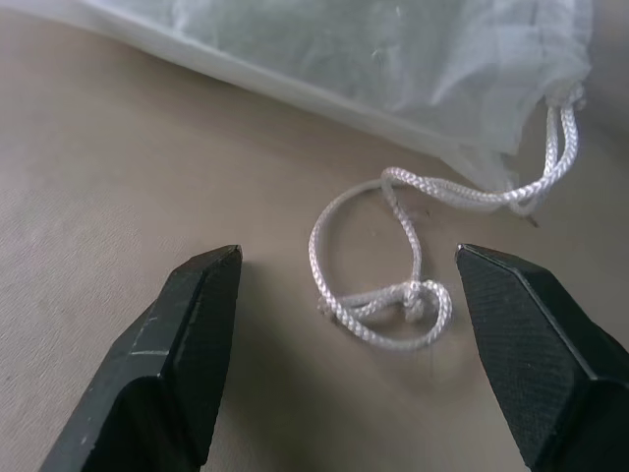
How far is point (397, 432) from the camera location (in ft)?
0.299

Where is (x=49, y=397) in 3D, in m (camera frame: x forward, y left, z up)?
(0.078, 0.053, -0.032)

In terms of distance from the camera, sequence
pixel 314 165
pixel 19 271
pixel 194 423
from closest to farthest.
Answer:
pixel 194 423
pixel 19 271
pixel 314 165

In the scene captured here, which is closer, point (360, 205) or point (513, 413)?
point (513, 413)

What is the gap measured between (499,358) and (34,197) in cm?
11.9

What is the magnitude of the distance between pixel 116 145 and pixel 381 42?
0.082m

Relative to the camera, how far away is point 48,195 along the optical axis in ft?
0.334

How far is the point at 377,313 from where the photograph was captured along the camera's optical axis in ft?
0.337

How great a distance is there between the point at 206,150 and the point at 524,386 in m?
0.103

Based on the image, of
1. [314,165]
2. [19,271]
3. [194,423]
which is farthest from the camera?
[314,165]

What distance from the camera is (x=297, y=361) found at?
0.094 metres

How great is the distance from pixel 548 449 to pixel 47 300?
105 mm

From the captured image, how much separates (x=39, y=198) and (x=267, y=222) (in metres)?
0.060

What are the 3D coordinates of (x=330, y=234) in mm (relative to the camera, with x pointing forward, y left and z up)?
(116, -5, 2)

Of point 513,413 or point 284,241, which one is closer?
point 513,413

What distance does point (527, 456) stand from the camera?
69 millimetres

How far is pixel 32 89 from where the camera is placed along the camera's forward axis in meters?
0.119

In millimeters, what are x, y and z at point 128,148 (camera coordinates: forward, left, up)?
(114, 55, 27)

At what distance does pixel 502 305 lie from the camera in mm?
79

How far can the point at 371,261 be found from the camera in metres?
0.110

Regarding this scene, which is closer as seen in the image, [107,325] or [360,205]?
[107,325]

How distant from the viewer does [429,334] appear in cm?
10.4

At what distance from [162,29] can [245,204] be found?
1.91 inches
